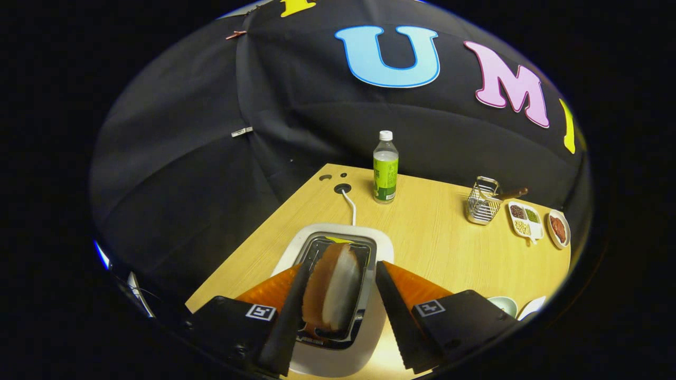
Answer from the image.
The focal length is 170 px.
What depth would a depth sensor at the camera report for the surface at (274, 127)?
a. 144.9 cm
b. 313.4 cm
c. 31.0 cm
d. 67.0 cm
Answer:
d
What depth would a depth sensor at the camera report for the white rounded toaster at pixel (380, 243)?
a. 17.8 cm
b. 35.0 cm
Answer:
a
What depth would a depth sensor at the camera report for the surface at (439, 246)?
a. 6.5 cm
b. 33.2 cm
c. 19.3 cm
d. 11.2 cm
Answer:
b
What depth would a depth sensor at the camera report for the surface at (244, 219)?
a. 26.2 cm
b. 76.8 cm
c. 44.9 cm
Answer:
b
What depth would a depth sensor at the camera report for the surface at (283, 230)?
a. 20.8 cm
b. 44.7 cm
Answer:
b
What depth would a depth sensor at the camera report for the surface at (235, 262)?
a. 36.9 cm
b. 56.1 cm
c. 85.2 cm
Answer:
a
